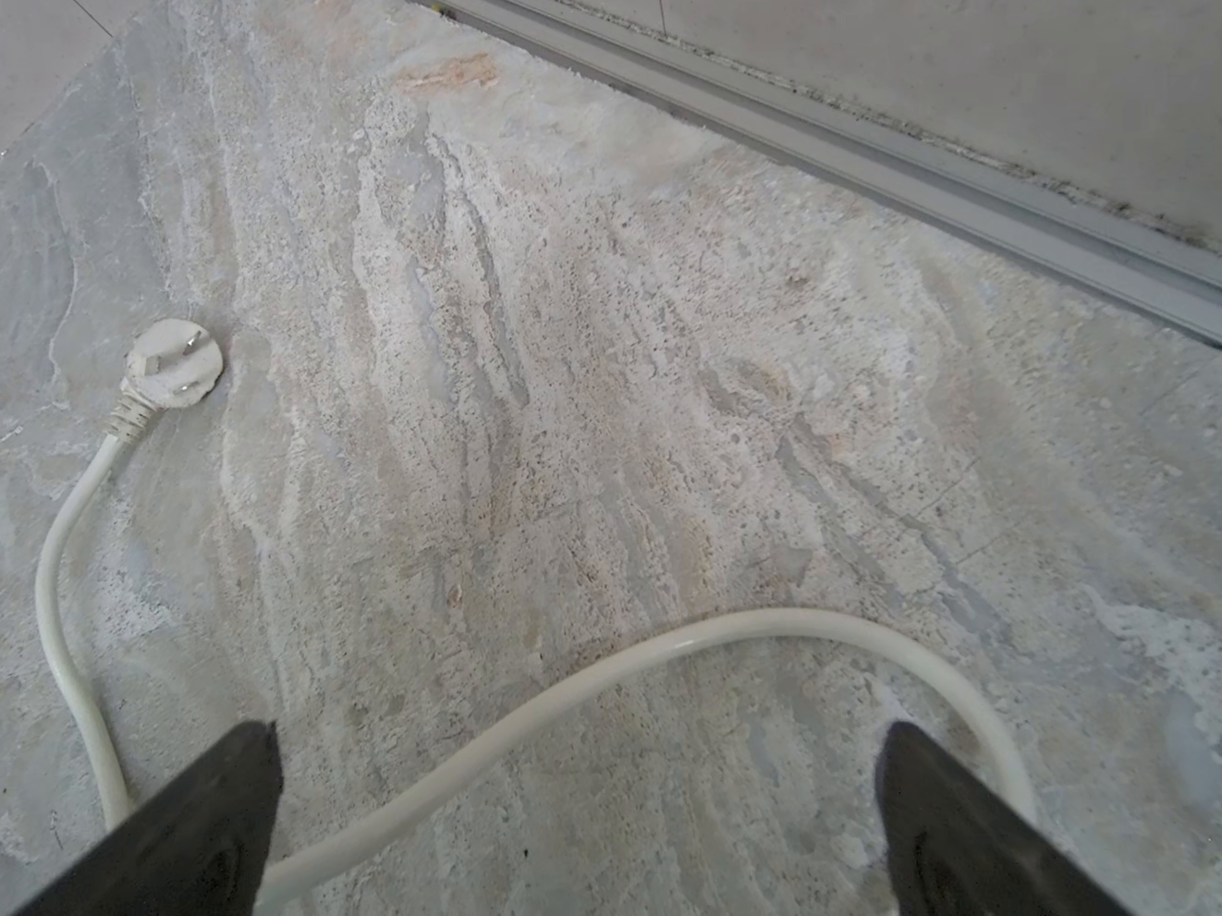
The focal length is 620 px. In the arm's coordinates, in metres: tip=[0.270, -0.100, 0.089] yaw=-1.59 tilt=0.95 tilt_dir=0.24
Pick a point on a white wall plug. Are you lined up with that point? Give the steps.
White wall plug: pixel (174, 364)
Spot straight below the gripper: (657, 739)
Error right in the picture ~ -0.178 m
Error up in the picture ~ 0.124 m
Picture right, in the arm's axes = (cos(yaw), sin(yaw)) = (cos(-1.59), sin(-1.59)) = (-0.019, -1.000)
Picture up, in the arm's axes = (-sin(yaw), cos(yaw)) = (1.000, -0.019)
Move = error right * picture right + error up * picture up = -0.178 * (-0.019, -1.000) + 0.124 * (1.000, -0.019) = (0.127, 0.176) m
Target = tip + move = (0.270, -0.100) + (0.127, 0.176) = (0.397, 0.076) m
Length of the move = sqrt(0.127**2 + 0.176**2) = 0.217 m
Lined up (within 0.02 m)? 0.217 >= 0.02, so no
